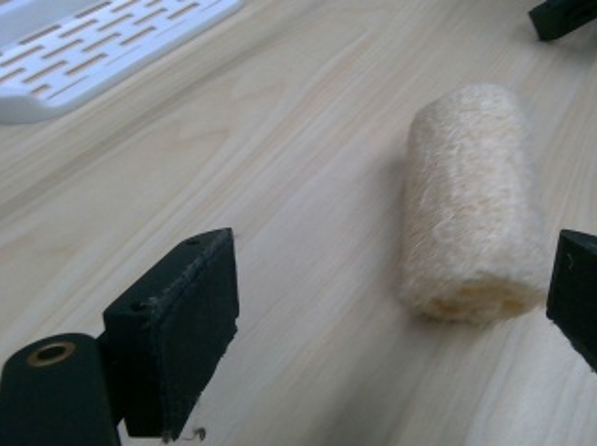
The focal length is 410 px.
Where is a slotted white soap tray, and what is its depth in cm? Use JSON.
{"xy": [48, 51], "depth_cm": 20.7}
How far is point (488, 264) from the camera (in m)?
0.12
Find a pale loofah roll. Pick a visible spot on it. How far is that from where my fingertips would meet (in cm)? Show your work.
Where the fingertips would meet: at (392, 253), depth ≈ 11.4 cm
Pale loofah roll: at (475, 258), depth ≈ 11.8 cm
Ahead = object depth − fingertip depth = 11.8 − 11.4 = 0.4 cm
Right of the fingertips ≈ 2.4 cm
Down from the fingertips ≈ 0.2 cm
Straight-line distance = √(ahead² + right² + down²) = √(0.4² + 2.4² + 0.2²) = 2.4 cm
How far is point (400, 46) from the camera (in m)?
0.24
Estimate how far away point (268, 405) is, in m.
0.13
